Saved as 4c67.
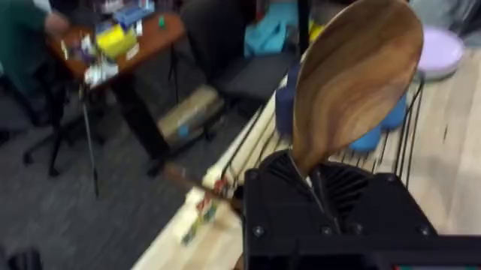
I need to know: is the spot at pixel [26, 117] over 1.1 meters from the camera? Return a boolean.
true
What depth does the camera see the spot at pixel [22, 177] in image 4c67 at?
2.20 meters
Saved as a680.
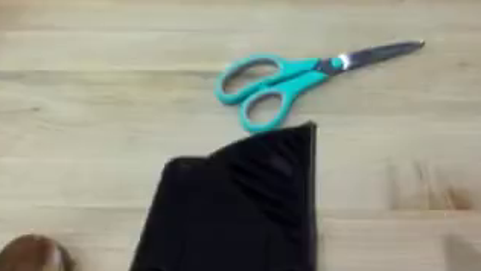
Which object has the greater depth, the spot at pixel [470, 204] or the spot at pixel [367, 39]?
the spot at pixel [367, 39]
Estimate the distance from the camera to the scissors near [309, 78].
0.53 meters
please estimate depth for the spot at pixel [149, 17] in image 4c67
1.74 meters
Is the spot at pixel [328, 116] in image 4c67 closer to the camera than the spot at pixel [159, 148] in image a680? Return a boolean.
true
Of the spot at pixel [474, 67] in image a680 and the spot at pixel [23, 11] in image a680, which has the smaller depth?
the spot at pixel [474, 67] in image a680
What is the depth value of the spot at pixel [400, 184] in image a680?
0.49 meters
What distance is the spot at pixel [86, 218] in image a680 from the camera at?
0.52 meters
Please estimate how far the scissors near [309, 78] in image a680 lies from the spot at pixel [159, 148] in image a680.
0.16 meters
